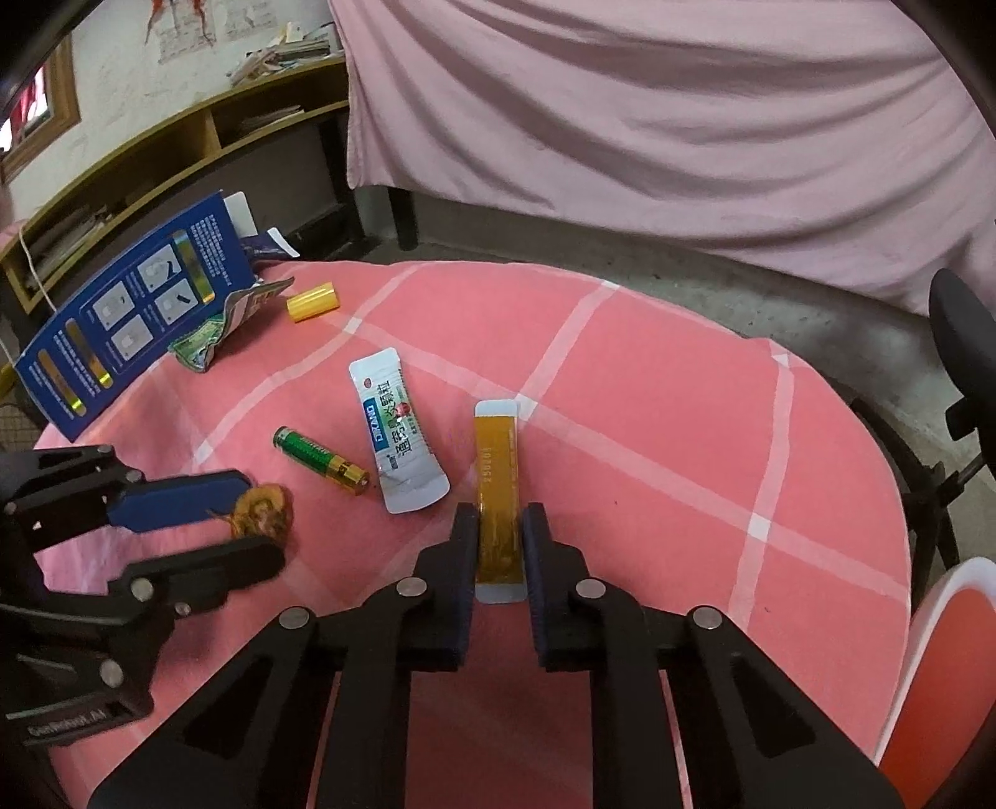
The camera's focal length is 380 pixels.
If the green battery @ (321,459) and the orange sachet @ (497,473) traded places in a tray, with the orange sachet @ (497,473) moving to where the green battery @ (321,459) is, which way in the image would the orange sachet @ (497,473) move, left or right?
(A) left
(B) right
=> (A) left
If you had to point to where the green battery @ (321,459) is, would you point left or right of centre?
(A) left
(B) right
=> (A) left
